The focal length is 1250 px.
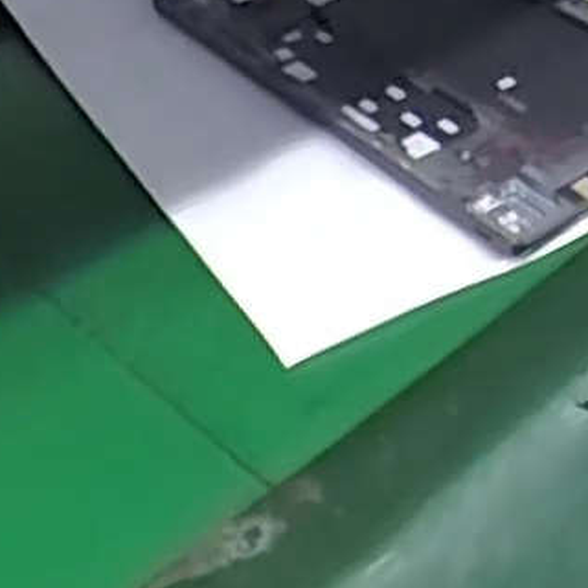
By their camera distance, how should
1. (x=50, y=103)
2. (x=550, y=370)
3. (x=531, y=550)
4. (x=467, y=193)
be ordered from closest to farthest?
(x=531, y=550)
(x=550, y=370)
(x=467, y=193)
(x=50, y=103)

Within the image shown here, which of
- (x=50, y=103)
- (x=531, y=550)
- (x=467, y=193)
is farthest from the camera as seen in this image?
(x=50, y=103)

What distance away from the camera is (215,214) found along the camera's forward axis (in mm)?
504

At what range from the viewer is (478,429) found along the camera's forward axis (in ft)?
1.361

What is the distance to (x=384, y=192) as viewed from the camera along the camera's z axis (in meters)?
0.506

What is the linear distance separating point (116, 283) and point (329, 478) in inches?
4.90

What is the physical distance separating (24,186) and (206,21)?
0.442ft

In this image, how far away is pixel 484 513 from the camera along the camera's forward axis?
1.282 feet

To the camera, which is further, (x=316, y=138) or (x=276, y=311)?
(x=316, y=138)

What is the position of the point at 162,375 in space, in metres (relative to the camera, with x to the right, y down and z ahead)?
(-0.045, 0.028, 0.446)

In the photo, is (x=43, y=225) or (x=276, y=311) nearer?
(x=276, y=311)

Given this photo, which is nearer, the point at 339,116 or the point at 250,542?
the point at 250,542

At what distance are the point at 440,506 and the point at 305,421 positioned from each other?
2.38 inches

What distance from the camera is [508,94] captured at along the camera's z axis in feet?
1.836

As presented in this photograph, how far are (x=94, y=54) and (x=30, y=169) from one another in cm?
8.0

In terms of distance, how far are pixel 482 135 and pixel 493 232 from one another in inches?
2.56

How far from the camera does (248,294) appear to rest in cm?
47.0

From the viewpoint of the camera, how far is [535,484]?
0.402m

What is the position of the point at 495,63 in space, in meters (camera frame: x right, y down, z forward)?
(0.094, -0.108, 0.576)

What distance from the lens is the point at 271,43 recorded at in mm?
596

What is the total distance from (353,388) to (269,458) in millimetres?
38

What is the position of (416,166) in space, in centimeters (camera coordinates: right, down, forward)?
(5.1, -5.3, 51.9)

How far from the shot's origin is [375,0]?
2.041 feet
